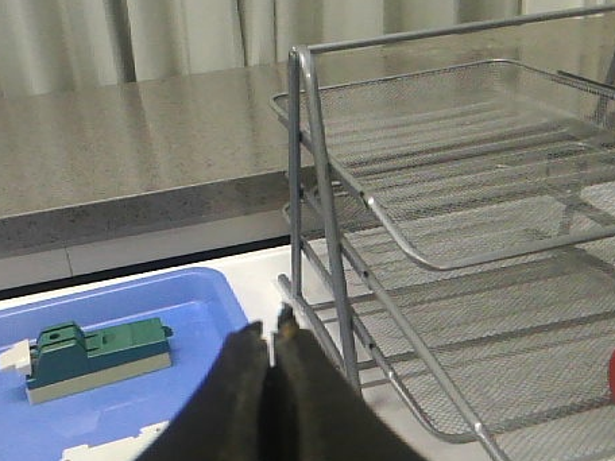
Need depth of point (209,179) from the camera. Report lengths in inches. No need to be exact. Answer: 29
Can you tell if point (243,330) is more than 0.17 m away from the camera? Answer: nope
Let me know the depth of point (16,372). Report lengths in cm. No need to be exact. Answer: 58
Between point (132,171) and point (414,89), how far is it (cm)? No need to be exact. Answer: 34
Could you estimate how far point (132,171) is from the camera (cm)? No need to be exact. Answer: 78
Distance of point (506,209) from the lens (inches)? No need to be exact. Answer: 19
